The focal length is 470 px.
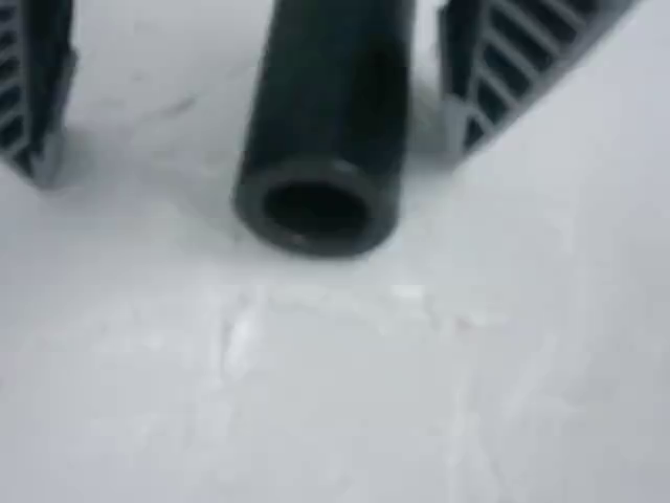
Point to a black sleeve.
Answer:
(325,125)

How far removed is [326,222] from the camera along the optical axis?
0.112 metres

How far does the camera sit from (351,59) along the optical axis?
0.313ft
